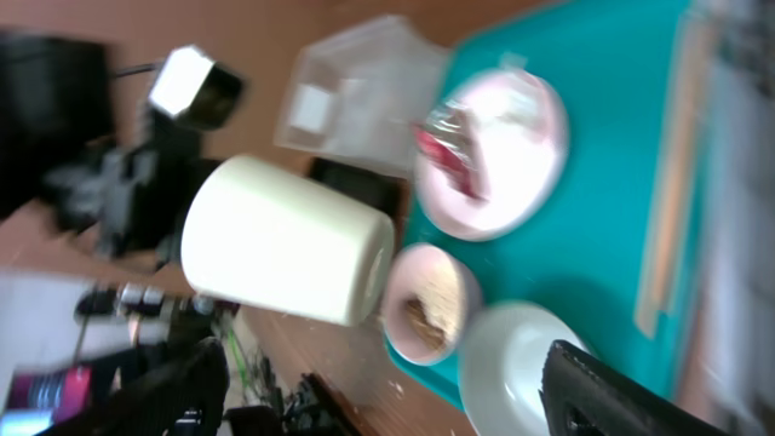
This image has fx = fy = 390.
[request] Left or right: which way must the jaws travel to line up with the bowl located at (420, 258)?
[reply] Right.
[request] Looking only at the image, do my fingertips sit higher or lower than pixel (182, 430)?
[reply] Higher.
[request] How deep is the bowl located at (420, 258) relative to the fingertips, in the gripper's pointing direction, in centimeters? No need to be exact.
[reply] 30 centimeters.
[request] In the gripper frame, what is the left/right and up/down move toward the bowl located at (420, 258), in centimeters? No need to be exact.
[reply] 4 centimeters right and 15 centimeters down.
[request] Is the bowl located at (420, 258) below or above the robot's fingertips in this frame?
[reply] Above.
